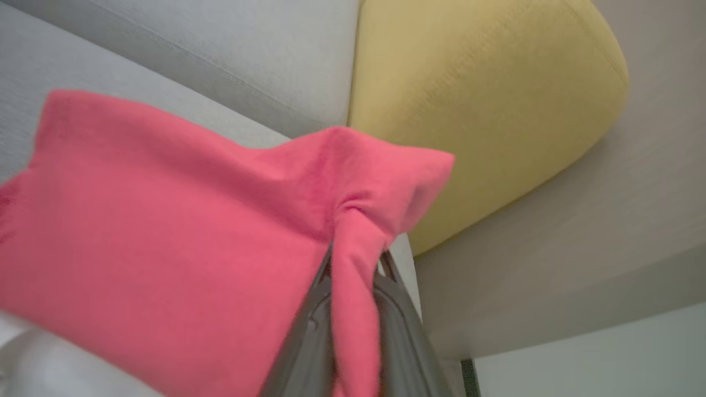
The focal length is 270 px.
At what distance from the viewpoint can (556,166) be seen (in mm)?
438

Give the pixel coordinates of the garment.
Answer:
(166, 231)

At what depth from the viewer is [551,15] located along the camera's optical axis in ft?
1.026

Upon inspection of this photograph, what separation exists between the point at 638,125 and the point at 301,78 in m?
0.550

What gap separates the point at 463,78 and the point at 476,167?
0.147 m

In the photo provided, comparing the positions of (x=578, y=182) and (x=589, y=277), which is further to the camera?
(x=578, y=182)

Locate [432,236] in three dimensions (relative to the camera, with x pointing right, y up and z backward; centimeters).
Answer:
(17.2, -3.4, -59.0)

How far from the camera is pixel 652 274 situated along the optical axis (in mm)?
348

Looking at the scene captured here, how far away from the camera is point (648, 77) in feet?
1.326

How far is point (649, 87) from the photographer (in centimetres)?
39.9

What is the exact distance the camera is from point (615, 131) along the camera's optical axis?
0.421 metres

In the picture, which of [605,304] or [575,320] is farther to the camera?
[575,320]

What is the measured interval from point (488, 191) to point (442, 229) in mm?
126

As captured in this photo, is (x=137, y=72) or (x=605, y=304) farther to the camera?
(x=605, y=304)

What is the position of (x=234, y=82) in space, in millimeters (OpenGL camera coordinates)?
(-178, 205, -401)

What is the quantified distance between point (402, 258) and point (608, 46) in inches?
15.61

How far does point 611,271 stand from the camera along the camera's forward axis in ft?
1.190

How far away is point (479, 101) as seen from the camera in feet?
1.190
